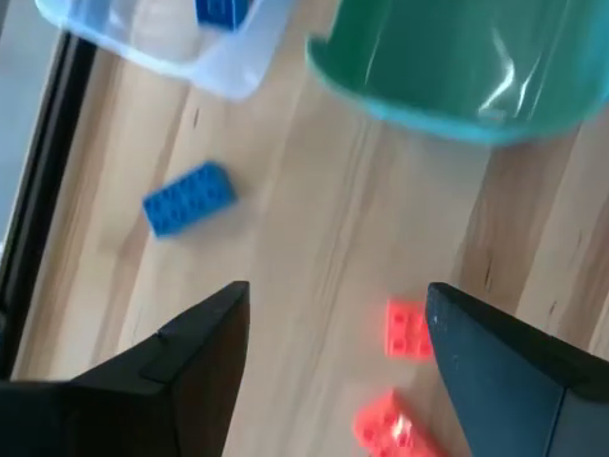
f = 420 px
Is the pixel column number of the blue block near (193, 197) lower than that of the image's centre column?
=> yes
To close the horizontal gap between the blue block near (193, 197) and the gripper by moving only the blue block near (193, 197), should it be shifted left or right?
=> right
